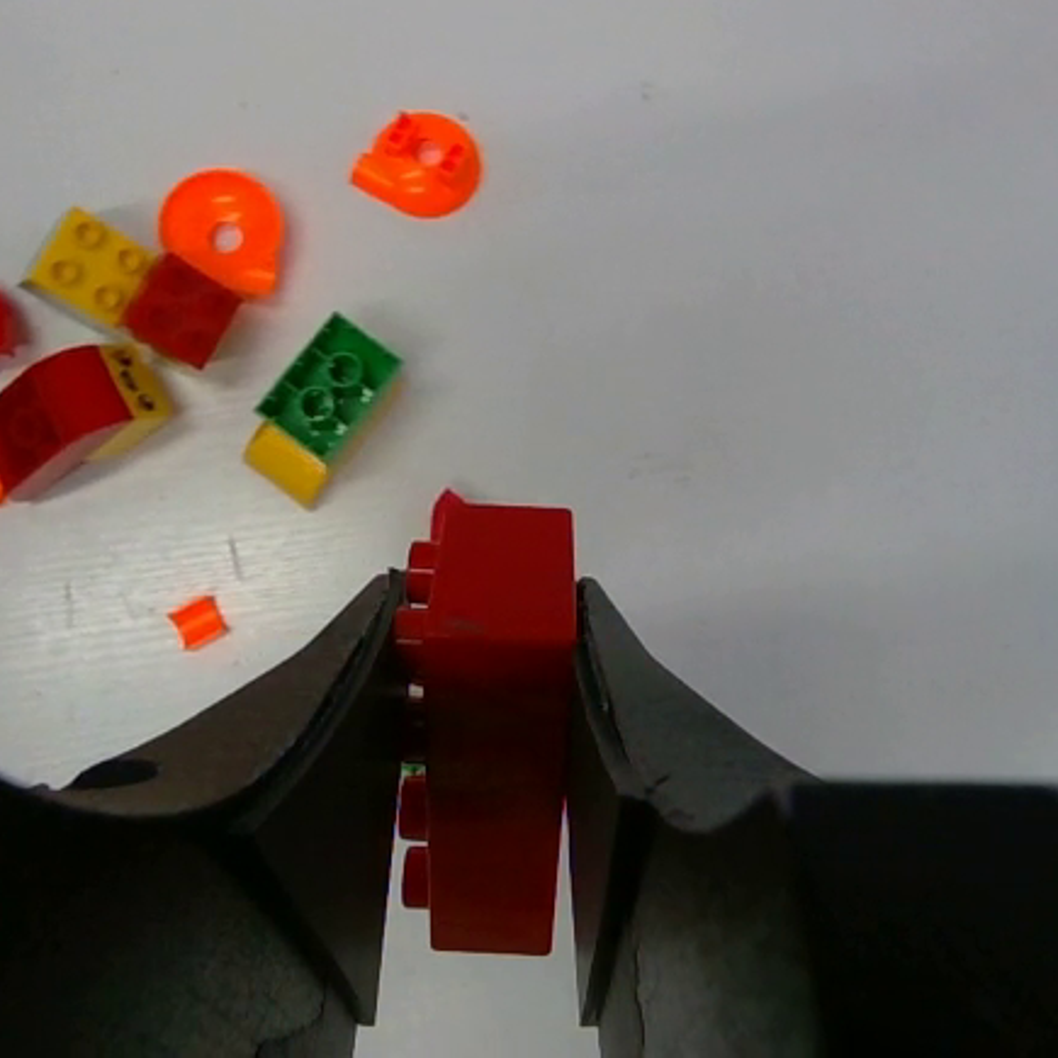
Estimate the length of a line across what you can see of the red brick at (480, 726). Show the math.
Physical size: about 6.8 cm
Edges: (470, 952), (490, 507)
Apparent size = sqrt((490 - 470)^2 + (952 - 507)^2) = 445 px
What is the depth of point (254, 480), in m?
0.377
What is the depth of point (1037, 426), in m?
0.415
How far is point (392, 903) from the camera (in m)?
0.358
